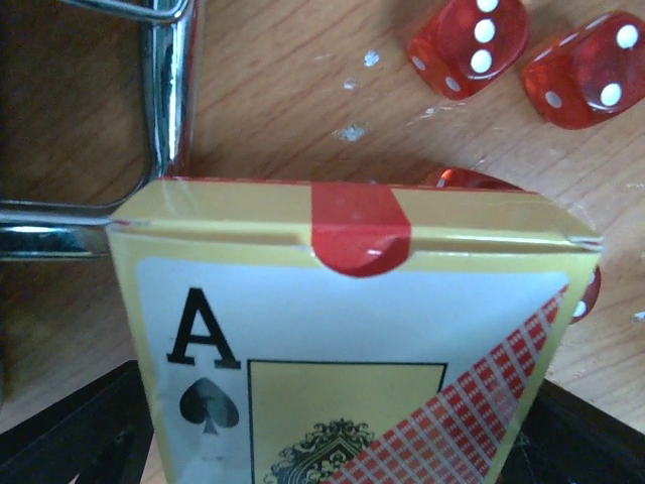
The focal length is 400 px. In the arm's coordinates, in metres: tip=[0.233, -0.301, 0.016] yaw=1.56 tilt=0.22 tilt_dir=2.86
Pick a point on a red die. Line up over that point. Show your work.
Red die: at (588, 78)
Spot straight below the gripper: (321, 386)
Gap right in the picture ≈ 0.047 m
Gap up in the picture ≈ 0.069 m
Picture right, in the arm's axes = (cos(yaw), sin(yaw)) = (cos(1.56), sin(1.56)) = (0.011, 1.000)
Picture up, in the arm's axes = (-sin(yaw), cos(yaw)) = (-1.000, 0.011)
Move = gap right · picture right + gap up · picture up = 0.047 · (0.011, 1.000) + 0.069 · (-1.000, 0.011) = (-0.068, 0.048) m
Target = tip + move = (0.233, -0.301) + (-0.068, 0.048) = (0.165, -0.253) m
Distance to move = √((-0.068)² + 0.048²) = 0.083 m
Already lined up (within 0.02 m)? 0.083 ≥ 0.02, so no
